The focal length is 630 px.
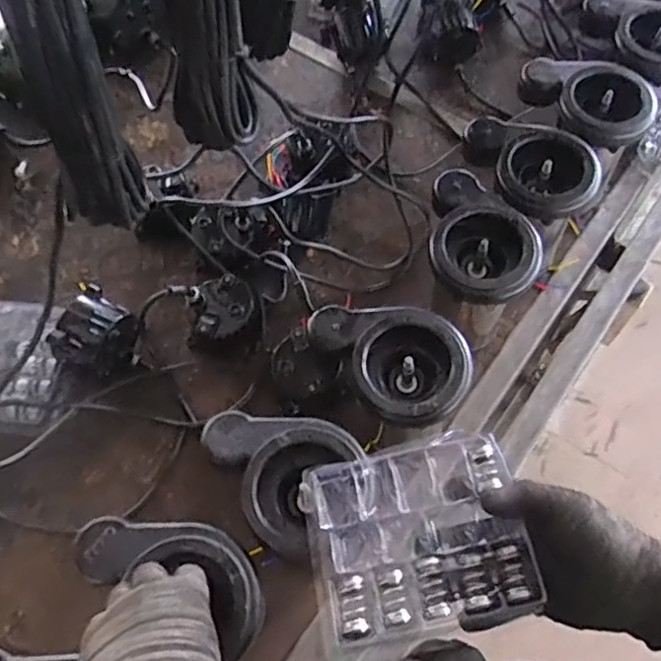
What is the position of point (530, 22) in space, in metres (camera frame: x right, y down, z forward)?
(0.355, -0.547, 1.077)

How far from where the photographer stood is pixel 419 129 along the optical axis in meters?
1.006

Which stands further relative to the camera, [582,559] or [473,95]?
[473,95]

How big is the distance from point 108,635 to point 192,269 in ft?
1.768

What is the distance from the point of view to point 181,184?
89.1 cm

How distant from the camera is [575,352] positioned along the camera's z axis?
785mm

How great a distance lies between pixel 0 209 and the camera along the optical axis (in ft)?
3.149

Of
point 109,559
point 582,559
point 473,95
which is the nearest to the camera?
point 582,559

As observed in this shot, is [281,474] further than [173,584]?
Yes

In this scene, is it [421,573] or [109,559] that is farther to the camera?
[109,559]

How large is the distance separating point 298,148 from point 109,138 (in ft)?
1.574

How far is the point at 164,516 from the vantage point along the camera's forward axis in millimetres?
776

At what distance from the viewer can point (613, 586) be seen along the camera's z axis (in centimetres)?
44.4

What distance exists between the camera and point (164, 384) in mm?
804

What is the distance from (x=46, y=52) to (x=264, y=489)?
400 mm

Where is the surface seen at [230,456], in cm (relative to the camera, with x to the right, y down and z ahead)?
(-8.9, 11.4, 58.4)

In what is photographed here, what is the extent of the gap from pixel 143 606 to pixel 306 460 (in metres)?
0.195

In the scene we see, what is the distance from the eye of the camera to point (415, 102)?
1.018 meters

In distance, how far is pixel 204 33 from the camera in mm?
463

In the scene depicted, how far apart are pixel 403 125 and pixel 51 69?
714mm

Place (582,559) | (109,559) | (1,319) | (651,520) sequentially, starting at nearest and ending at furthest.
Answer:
(582,559)
(109,559)
(1,319)
(651,520)

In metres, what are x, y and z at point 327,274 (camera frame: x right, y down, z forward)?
(-0.003, -0.080, 0.895)

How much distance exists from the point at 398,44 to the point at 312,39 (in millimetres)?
173
